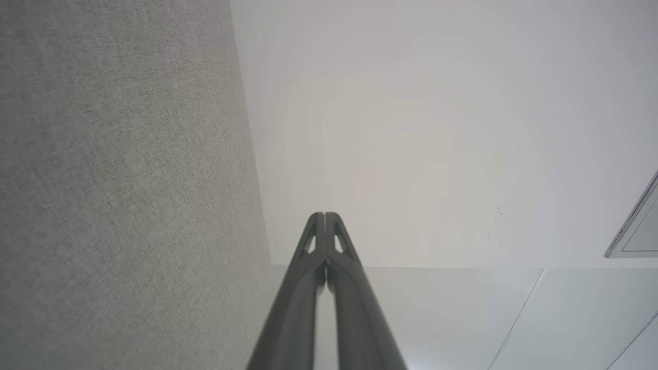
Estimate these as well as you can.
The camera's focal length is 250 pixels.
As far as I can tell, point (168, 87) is 7.8 in from the camera.
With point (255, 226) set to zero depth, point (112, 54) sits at -10.4 in.
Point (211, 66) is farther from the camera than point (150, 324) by 3.6 in.
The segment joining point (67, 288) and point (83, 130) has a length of 3.3 in.
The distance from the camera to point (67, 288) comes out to 4.8 in.
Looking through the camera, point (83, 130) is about 5.1 in away.
